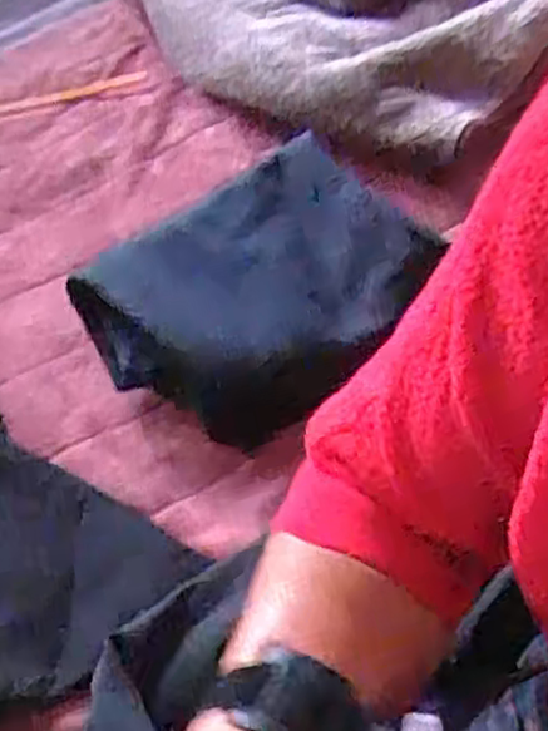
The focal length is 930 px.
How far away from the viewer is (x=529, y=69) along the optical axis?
92.7cm

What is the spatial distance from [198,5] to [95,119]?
0.182 metres

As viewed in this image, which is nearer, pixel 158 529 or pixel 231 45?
pixel 158 529

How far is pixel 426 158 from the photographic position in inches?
36.01

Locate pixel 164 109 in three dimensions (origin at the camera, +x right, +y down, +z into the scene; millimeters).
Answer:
(-125, -293, 1080)

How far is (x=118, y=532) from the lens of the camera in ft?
2.411

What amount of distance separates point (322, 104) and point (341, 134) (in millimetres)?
38

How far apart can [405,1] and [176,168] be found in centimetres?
31.9

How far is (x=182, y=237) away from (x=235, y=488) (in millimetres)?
244

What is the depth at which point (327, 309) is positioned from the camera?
83.2cm

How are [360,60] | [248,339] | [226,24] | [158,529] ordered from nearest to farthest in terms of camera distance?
[158,529]
[248,339]
[360,60]
[226,24]

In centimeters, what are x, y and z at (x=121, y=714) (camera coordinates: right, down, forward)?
(-9.9, 22.5, 59.2)

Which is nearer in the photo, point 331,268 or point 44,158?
point 331,268

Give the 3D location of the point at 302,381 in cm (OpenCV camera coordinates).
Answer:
(2.5, 1.5, 81.6)

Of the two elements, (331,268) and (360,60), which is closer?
(331,268)

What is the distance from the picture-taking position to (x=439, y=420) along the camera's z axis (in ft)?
1.060

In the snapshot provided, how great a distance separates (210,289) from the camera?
0.854 meters

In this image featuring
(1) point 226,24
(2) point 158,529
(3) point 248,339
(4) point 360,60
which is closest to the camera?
(2) point 158,529

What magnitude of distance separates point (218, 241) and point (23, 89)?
0.423m

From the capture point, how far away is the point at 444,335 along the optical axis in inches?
12.34

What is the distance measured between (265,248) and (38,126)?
40.4 cm

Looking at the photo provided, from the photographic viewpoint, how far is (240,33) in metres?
1.040

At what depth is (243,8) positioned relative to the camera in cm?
105.5
